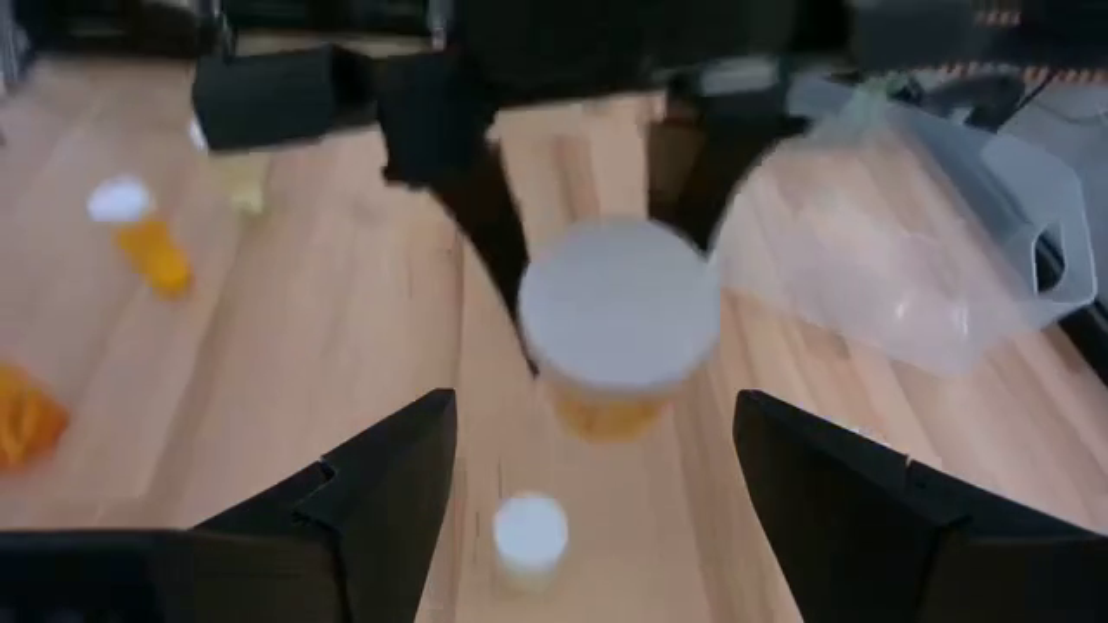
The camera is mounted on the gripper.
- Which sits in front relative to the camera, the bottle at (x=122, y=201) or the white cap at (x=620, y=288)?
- the white cap
